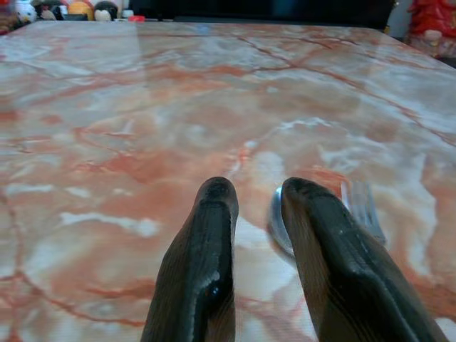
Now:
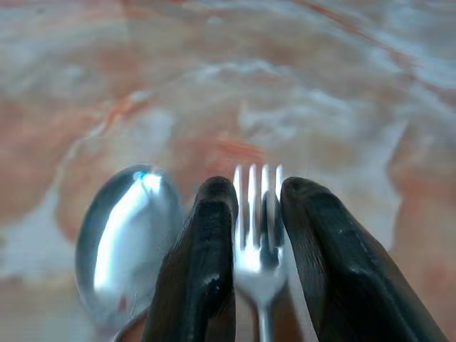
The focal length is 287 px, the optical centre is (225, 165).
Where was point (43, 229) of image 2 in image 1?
[239, 221]
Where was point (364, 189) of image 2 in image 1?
[412, 194]
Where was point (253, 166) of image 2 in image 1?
[342, 184]
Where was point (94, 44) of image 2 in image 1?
[199, 109]
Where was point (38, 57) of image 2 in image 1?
[168, 120]
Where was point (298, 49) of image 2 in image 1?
[339, 109]
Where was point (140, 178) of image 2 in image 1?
hidden
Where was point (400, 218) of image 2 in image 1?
[437, 209]
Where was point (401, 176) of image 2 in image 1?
[431, 186]
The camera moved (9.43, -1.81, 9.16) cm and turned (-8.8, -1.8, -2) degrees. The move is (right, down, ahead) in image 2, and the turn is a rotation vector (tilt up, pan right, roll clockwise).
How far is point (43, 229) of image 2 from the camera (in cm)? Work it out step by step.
In image 1: (239, 221)
Lens distortion: small
With the camera's turn undone = (239, 221) rotated by (8.8, 1.8, 2) degrees = (247, 177)
Shift in x = 247 - 43 = 204 px
Pixels from centre = 247 - 225 = 22 px
Depth = (focal length · move right - pixels from centre · move ahead) / shift = (287 · 9.43 - 22 · 9.16) / 204 = (2706.41 - 201.52) / 204 = 2504.89 / 204 = 12.3 cm
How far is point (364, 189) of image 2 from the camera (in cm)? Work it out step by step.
In image 1: (412, 194)
Lens distortion: small
With the camera's turn undone = (412, 194) rotated by (8.8, 1.8, 2) degrees = (424, 157)
Shift in x = 424 - 364 = 60 px
Pixels from centre = 424 - 225 = 199 px
Depth = (focal length · move right - pixels from centre · move ahead) / shift = (287 · 9.43 - 199 · 9.16) / 60 = (2706.41 - 1822.84) / 60 = 883.57 / 60 = 14.7 cm
